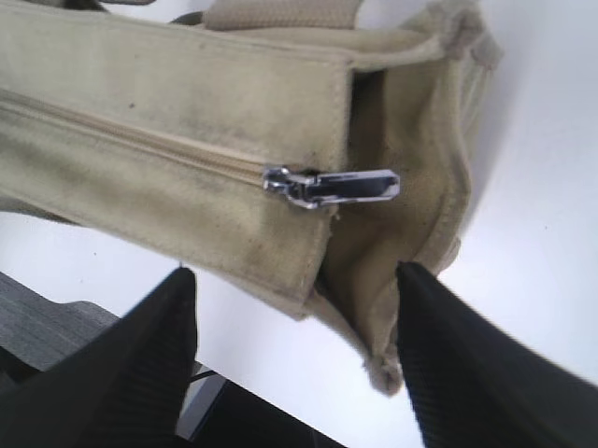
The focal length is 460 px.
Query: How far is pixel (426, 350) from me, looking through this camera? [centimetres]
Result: 9.6 centimetres.
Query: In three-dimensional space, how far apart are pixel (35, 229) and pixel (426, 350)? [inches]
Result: 19.2 inches.
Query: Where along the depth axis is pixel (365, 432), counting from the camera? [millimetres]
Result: 365 millimetres.
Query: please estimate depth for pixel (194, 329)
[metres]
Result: 0.119 metres.
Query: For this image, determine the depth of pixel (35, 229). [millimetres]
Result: 480 millimetres.
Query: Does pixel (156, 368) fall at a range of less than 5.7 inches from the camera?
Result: Yes.
